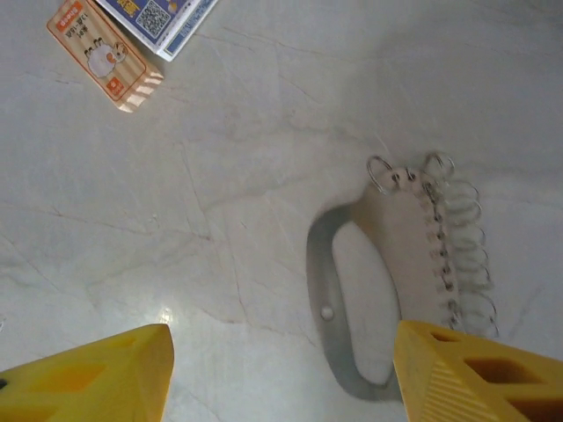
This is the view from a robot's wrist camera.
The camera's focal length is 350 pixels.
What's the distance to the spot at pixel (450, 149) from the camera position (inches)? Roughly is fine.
Estimated at 7 in.

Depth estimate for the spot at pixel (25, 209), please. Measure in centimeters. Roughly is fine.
That's 22 cm.

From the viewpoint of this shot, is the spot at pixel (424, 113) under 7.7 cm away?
No

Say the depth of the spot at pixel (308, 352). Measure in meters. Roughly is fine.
Roughly 0.21 m from the viewpoint.

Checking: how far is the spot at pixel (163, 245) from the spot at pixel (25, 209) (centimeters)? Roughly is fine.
Approximately 9 cm.

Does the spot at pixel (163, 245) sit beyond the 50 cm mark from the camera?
No

